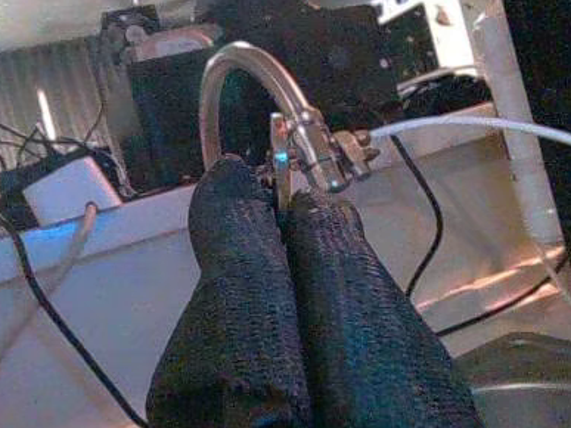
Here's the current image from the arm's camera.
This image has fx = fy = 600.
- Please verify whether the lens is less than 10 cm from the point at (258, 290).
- yes
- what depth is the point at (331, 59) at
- around 66 cm
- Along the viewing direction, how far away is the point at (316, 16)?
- around 66 cm
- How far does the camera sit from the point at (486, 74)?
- around 61 cm
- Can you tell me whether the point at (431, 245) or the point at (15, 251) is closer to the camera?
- the point at (15, 251)
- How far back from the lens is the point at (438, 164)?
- around 67 cm
